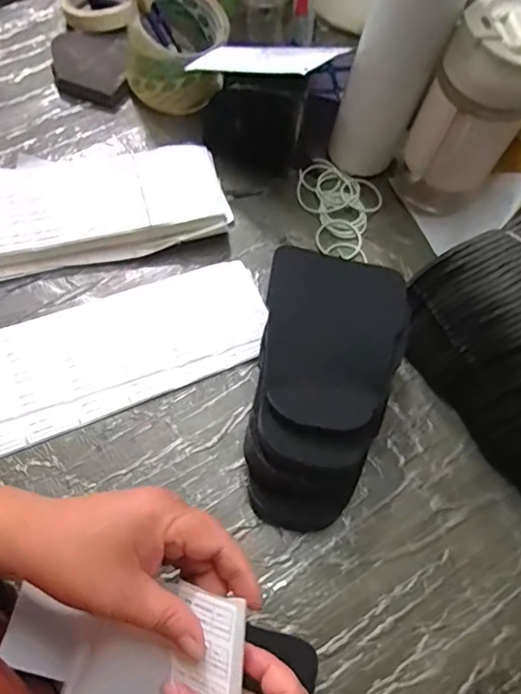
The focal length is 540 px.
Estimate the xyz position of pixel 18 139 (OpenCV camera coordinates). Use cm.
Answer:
(-23.4, -19.6, 53.1)

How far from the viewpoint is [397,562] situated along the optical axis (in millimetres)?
393

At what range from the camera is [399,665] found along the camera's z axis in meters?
0.359

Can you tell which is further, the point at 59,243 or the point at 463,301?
the point at 59,243

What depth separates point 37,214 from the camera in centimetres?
46.5

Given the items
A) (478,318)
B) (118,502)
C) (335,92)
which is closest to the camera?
(118,502)

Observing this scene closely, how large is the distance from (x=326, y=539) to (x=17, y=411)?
10.18 inches

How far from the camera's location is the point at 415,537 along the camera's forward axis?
0.404m

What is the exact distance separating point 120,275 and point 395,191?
273mm

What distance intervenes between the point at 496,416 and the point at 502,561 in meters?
0.109

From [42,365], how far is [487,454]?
36.7 cm

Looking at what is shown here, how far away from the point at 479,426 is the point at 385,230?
8.10 inches

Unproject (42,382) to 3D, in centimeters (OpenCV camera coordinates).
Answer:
(-17.6, 2.9, 41.9)

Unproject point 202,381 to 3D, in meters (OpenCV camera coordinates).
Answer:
(-0.049, 0.031, 0.443)

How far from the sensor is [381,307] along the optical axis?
1.331ft

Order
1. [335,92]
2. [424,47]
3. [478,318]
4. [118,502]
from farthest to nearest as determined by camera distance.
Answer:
[335,92]
[424,47]
[478,318]
[118,502]

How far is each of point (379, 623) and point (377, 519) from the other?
0.245 feet

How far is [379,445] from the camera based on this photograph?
0.436 meters

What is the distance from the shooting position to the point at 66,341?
1.441ft

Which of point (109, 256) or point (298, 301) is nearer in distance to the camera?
point (298, 301)

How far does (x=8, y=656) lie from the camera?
321 mm

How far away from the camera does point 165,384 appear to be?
0.435 meters

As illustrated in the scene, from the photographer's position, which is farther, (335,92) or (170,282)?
(335,92)
